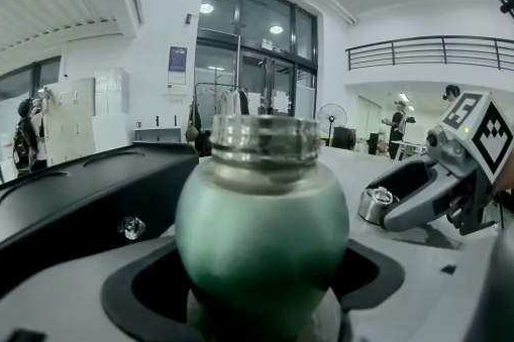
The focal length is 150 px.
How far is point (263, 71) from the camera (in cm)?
335.8
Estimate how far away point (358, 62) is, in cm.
407.1
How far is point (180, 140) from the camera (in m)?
2.35
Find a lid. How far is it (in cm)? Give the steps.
Position in the image: (247, 140)
Endpoints: (264, 115), (264, 163)
Size in pixels = 163 - 115 = 48 px
Actual size ≈ 2.5 cm
Depth = focal length · actual size / size in pixels = 150 · 2.5 / 48 = 7.8 cm
